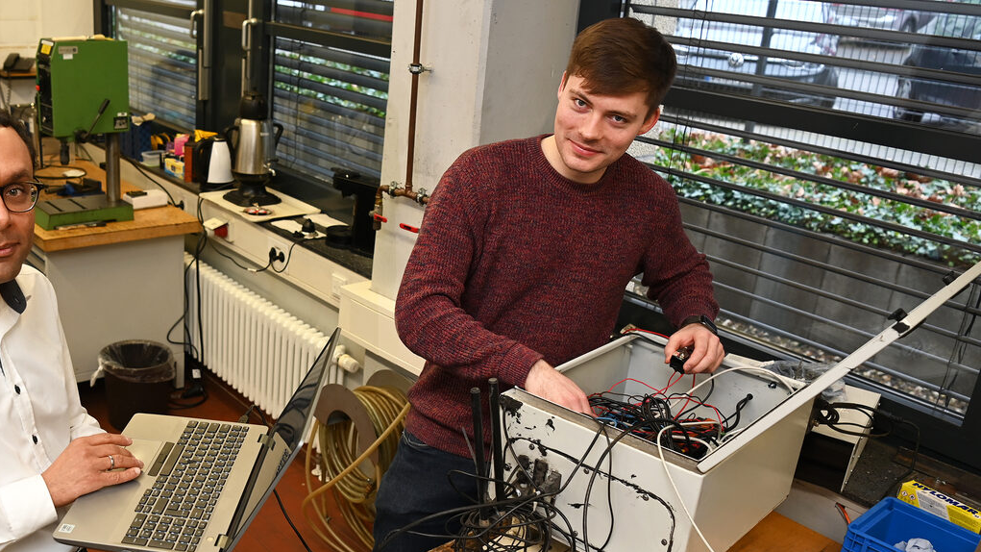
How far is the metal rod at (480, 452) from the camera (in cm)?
130.6
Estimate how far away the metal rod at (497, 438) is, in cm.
133.2
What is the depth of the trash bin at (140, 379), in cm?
338.1
